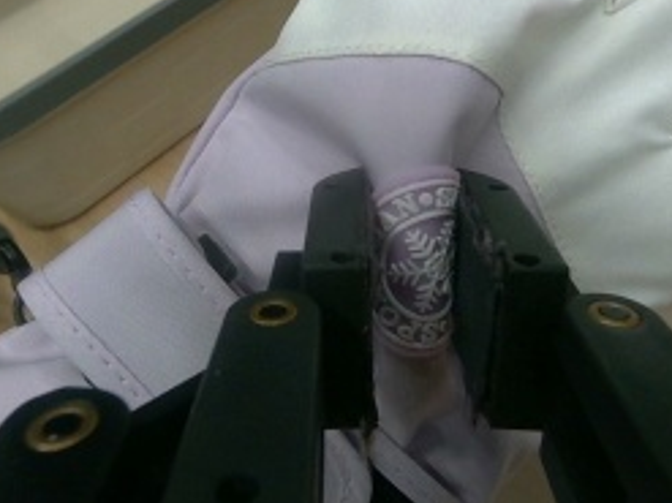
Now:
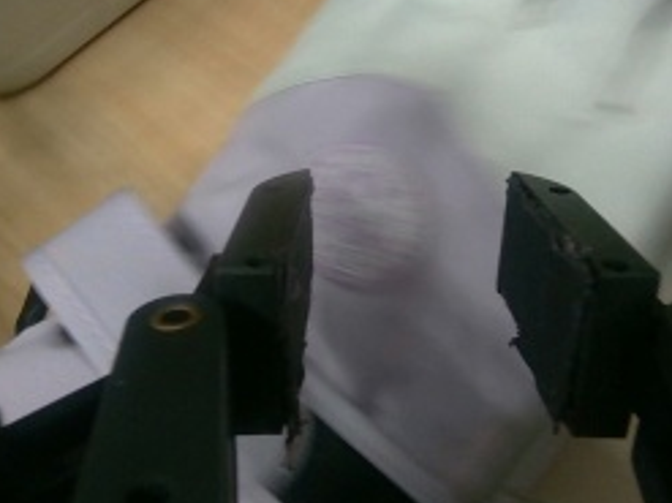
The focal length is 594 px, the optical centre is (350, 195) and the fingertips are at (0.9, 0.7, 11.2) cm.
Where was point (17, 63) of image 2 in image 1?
[64, 205]
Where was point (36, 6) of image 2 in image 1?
[85, 163]
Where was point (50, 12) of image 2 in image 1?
[94, 166]
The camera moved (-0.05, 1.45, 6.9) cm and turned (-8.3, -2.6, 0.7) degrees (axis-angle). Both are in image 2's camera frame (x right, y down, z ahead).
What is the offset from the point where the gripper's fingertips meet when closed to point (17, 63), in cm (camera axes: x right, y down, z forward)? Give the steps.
In image 1: (64, 205)
Lens distortion: small
With the camera's turn undone = (64, 205) rotated by (8.3, 2.6, -0.7) degrees = (94, 123)
Shift in x = 94 - 17 = 77 px
Pixels from centre = 94 - 350 = -256 px
Depth = (focal length · move right - pixels from centre · move ahead) / shift = (594 · (-0.05) - (-256) · 6.9) / 77 = (-29.7 - (-1766.4)) / 77 = 1736.7 / 77 = 22.6 cm
Right of the camera = (x - centre x) · depth / focal length = (17 - 350) · 22.6 / 594 = -12.7 cm
Down from the camera = (y - centre y) · depth / focal length = (63 - 195) · 22.6 / 594 = -5.0 cm
Offset = (right, down, depth) - fingertips = (-12.7, -5.0, 22.6) - (0.9, 0.7, 11.2) = (-13.6, -5.7, 11.4) cm
Between the fingers? no
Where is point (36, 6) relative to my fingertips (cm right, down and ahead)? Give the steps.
In image 1: (85, 163)
Lens distortion: small
With the camera's turn undone = (85, 163) rotated by (8.3, 2.6, -0.7) degrees = (111, 80)
Shift in x = 111 - 36 = 75 px
Pixels from centre = 111 - 350 = -239 px
Depth = (focal length · move right - pixels from centre · move ahead) / shift = (594 · (-0.05) - (-239) · 6.9) / 75 = (-29.7 - (-1649.1)) / 75 = 1619.4 / 75 = 21.6 cm
Right of the camera = (x - centre x) · depth / focal length = (36 - 350) · 21.6 / 594 = -11.4 cm
Down from the camera = (y - centre y) · depth / focal length = (6 - 195) · 21.6 / 594 = -6.9 cm
Offset = (right, down, depth) - fingertips = (-11.4, -6.9, 21.6) - (0.9, 0.7, 11.2) = (-12.3, -7.6, 10.4) cm
Between the fingers? no
